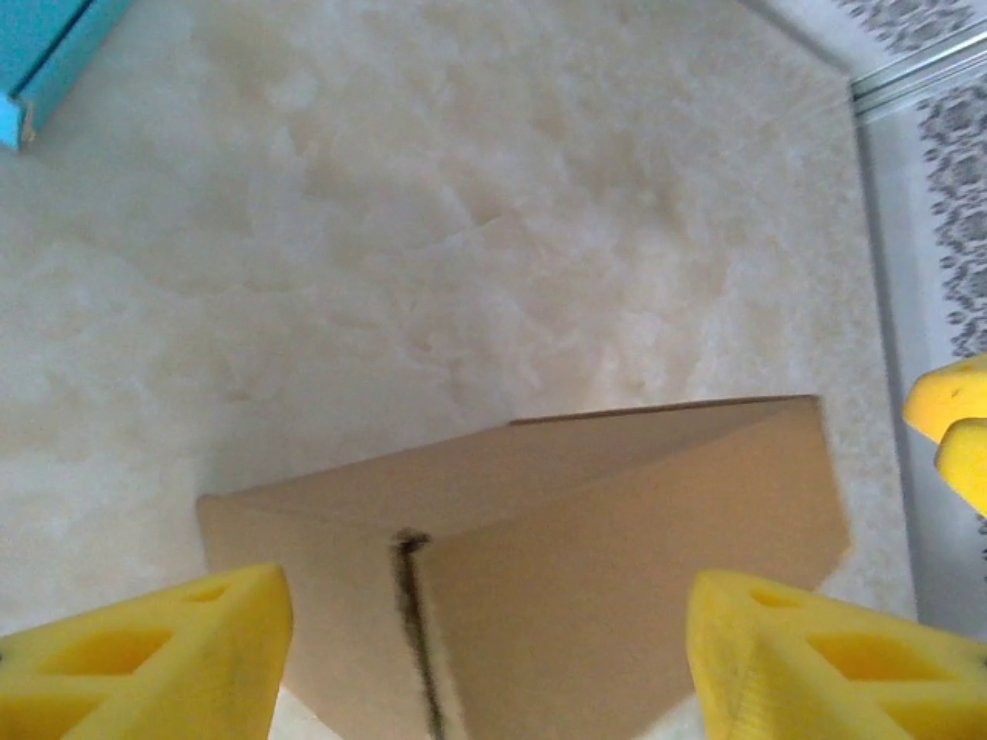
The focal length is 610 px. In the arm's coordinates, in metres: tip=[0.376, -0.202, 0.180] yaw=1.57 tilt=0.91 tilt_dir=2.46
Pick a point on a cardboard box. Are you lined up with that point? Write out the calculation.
Cardboard box: at (491, 578)
Spot straight below the gripper: (435, 586)
Error right in the picture ≈ 0.011 m
Error up in the picture ≈ 0.000 m
Picture right, in the arm's axes = (cos(yaw), sin(yaw)) = (cos(1.57), sin(1.57)) = (0.001, 1.000)
Picture up, in the arm's axes = (-sin(yaw), cos(yaw)) = (-1.000, 0.001)
Move = error right · picture right + error up · picture up = 0.011 · (0.001, 1.000) + 0.000 · (-1.000, 0.001) = (0.000, 0.011) m
Target = tip + move = (0.376, -0.202) + (0.000, 0.011) = (0.376, -0.191) m
Distance to move = √(0.000² + 0.011²) = 0.011 m
Lined up (within 0.02 m)? 0.011 < 0.02, so yes
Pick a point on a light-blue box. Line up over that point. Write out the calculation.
Light-blue box: at (50, 37)
Spot straight below the gripper: (435, 586)
Error right in the picture ≈ -0.068 m
Error up in the picture ≈ 0.154 m
Picture right, in the arm's axes = (cos(yaw), sin(yaw)) = (cos(1.57), sin(1.57)) = (0.001, 1.000)
Picture up, in the arm's axes = (-sin(yaw), cos(yaw)) = (-1.000, 0.001)
Move = error right · picture right + error up · picture up = -0.068 · (0.001, 1.000) + 0.154 · (-1.000, 0.001) = (-0.154, -0.068) m
Target = tip + move = (0.376, -0.202) + (-0.154, -0.068) = (0.222, -0.270) m
Distance to move = √((-0.154)² + (-0.068)²) = 0.168 m
Lined up before moving (within 0.02 m)? 0.168 ≥ 0.02, so no
